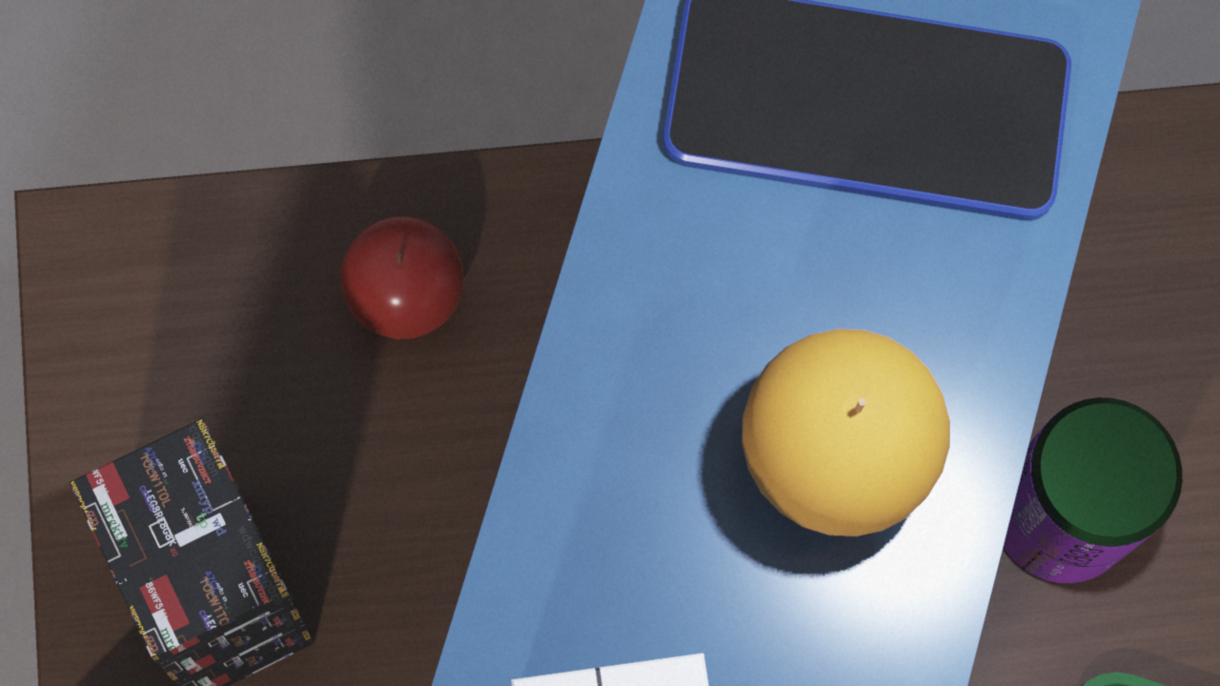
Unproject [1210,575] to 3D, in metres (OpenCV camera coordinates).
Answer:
(0.314, 0.121, 1.320)

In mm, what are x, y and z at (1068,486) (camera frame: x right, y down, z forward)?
(221, 69, 1216)

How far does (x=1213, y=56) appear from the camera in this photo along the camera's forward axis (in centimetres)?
236.1

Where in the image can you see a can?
(1092,490)

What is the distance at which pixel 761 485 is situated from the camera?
86.7cm

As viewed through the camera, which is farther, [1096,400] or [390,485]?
[390,485]

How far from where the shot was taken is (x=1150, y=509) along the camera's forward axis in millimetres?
1215

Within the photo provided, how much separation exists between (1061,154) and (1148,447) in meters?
0.327

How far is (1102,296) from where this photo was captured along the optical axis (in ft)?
4.456

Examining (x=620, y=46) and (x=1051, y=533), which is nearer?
(x=1051, y=533)

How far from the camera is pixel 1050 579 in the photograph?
4.289 ft

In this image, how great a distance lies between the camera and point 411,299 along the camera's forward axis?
128.8 cm

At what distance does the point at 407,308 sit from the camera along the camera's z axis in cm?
129.0

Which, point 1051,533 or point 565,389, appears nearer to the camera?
point 565,389

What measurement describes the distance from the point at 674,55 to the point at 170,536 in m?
0.358

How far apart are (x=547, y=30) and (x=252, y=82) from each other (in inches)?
10.89

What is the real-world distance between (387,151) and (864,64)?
140.3 cm

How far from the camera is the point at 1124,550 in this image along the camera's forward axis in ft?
4.037
